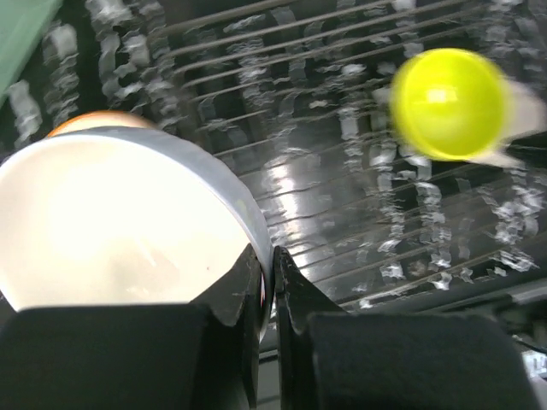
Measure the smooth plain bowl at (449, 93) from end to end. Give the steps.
Physical size ~ 11.2 cm
Endpoints: (391, 104), (507, 104)
Size in the image = 507 - 391 = 116 px
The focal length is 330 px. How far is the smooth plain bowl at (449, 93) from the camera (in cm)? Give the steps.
Distance from the camera = focal length * physical size / size in the image = 330 * 11.2 / 116 = 31.9 cm
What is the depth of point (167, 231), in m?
0.160
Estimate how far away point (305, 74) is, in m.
0.371
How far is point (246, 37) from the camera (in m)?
0.357
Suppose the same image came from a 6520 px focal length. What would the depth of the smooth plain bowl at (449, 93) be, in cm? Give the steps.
Distance from the camera = focal length * physical size / size in the image = 6520 * 11.2 / 116 = 629.5 cm
